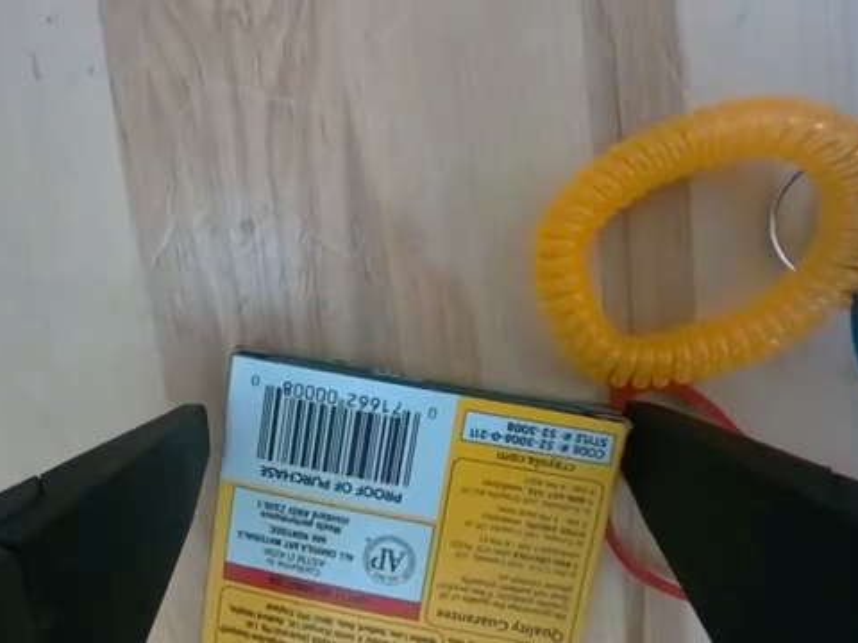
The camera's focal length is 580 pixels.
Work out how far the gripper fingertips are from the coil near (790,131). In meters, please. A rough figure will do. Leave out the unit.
0.07

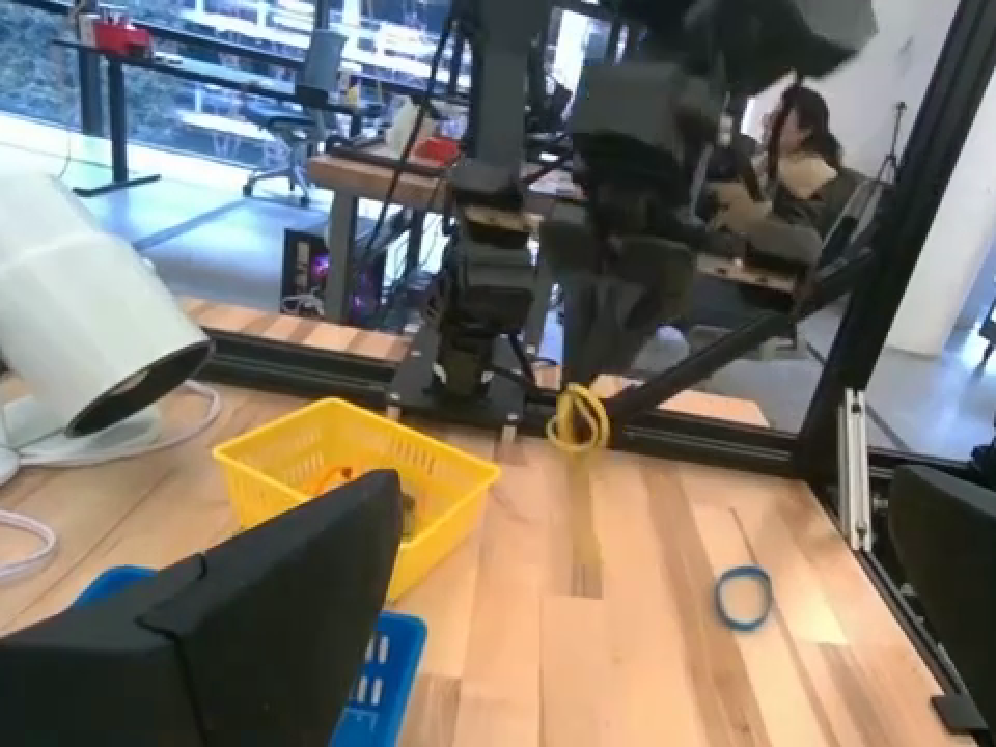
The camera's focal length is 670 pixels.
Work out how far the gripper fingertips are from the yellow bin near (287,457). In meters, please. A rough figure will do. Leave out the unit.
0.43

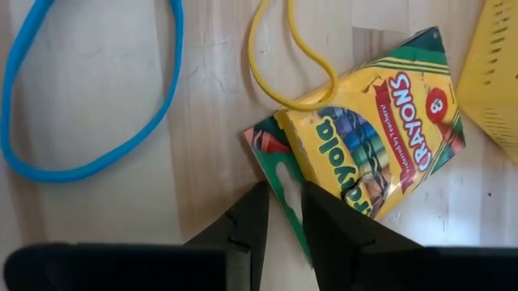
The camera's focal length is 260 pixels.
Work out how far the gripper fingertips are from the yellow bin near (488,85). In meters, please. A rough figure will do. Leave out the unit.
0.14

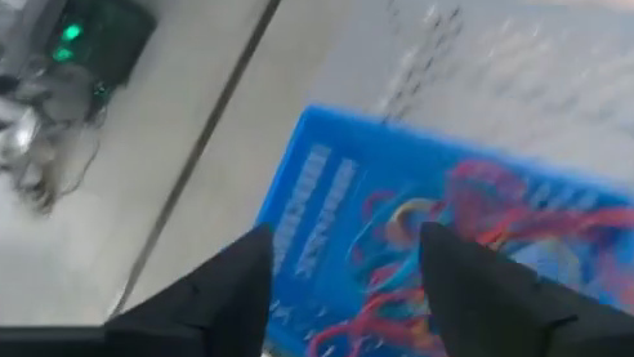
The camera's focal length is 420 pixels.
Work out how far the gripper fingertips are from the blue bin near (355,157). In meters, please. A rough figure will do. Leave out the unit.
0.15

